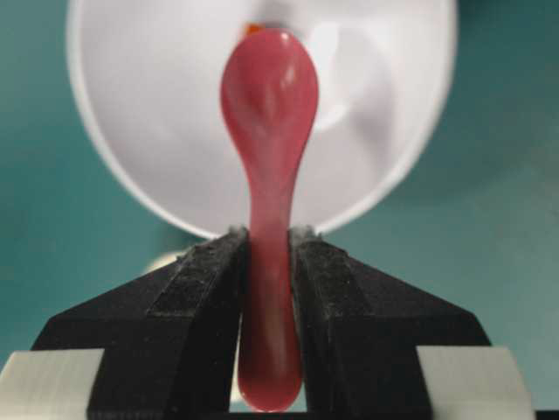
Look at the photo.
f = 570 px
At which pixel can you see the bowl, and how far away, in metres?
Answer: column 140, row 131, 0.253 m
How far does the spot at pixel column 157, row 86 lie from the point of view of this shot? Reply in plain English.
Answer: Measured from the camera, the spot at pixel column 157, row 86 is 0.260 m away.
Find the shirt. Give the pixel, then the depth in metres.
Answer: I don't see any shirt in this image.
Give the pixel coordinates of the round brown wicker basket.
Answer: The camera can't see the round brown wicker basket from here.
